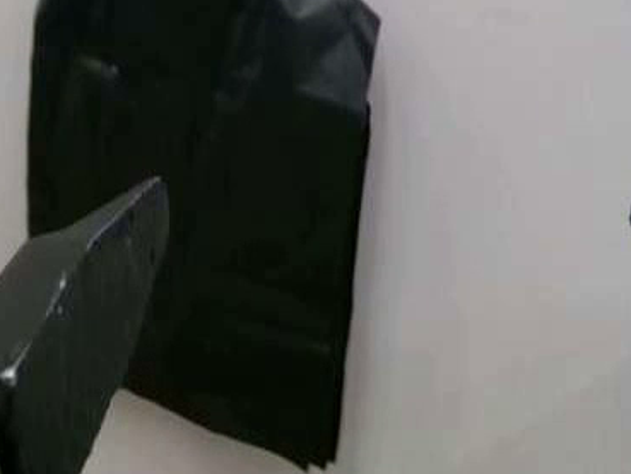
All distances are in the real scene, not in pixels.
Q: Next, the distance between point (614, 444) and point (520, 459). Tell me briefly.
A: The Euclidean distance from point (614, 444) to point (520, 459) measures 8.3 centimetres.
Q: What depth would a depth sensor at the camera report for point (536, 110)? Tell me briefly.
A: The camera sees point (536, 110) at a depth of 45.1 centimetres.
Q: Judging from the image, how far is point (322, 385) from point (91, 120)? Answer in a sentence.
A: The direct distance between point (322, 385) and point (91, 120) works out to 27.3 centimetres.
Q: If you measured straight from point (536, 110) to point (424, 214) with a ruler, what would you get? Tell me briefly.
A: The 3D distance between point (536, 110) and point (424, 214) comes to 11.5 centimetres.
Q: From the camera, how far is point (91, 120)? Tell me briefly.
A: Point (91, 120) lies at roughly 50.5 centimetres from the camera.
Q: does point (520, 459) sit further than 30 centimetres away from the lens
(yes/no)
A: yes
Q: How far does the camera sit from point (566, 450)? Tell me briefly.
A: Point (566, 450) appears at a camera distance of 51.2 centimetres.
